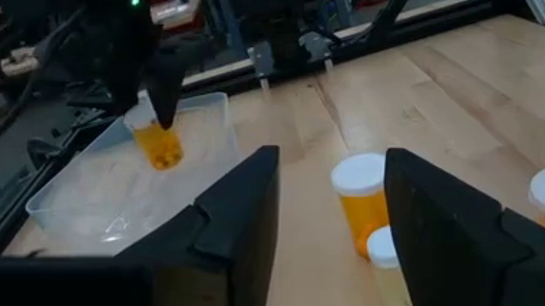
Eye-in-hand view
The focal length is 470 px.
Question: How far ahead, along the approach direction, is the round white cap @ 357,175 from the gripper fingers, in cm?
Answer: 19.5 cm along the approach axis.

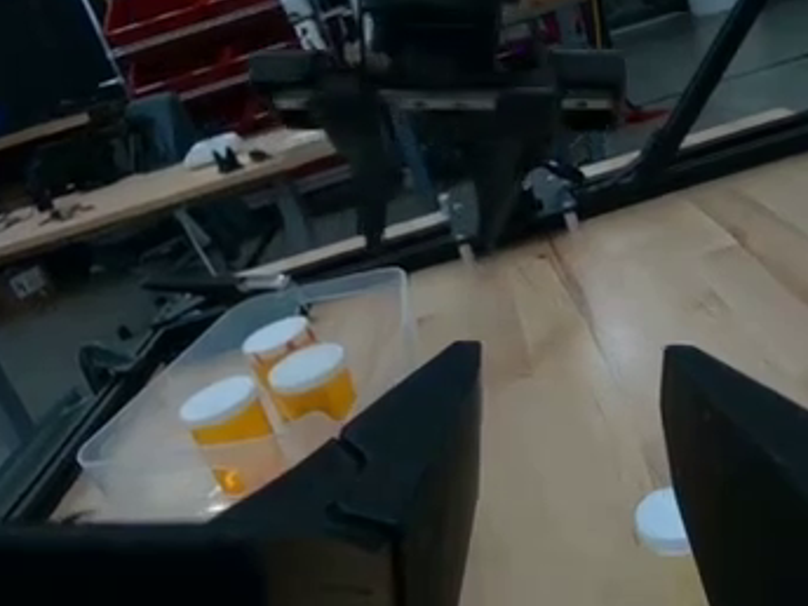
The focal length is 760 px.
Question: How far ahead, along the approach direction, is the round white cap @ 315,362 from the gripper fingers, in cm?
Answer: 30.5 cm along the approach axis.

